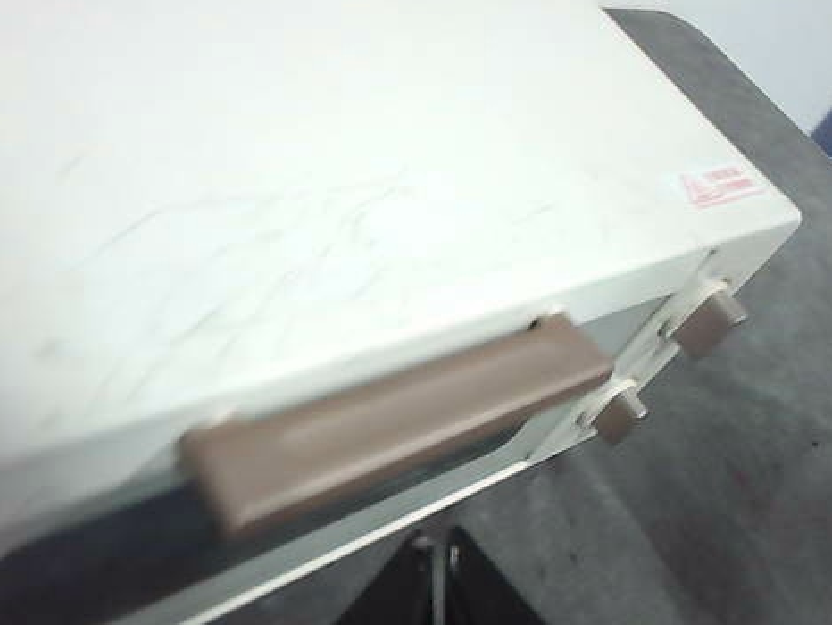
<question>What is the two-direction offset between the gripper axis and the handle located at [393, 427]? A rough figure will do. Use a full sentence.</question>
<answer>Move the gripper 1 centimeter to the left and 2 centimeters down.</answer>
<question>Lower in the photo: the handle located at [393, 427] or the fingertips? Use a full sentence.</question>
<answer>In the photo, the fingertips appear lower than the handle located at [393, 427].</answer>
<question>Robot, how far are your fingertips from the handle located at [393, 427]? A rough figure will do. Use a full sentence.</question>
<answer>The handle located at [393, 427] sits 8 centimeters from the gripper's fingertips.</answer>
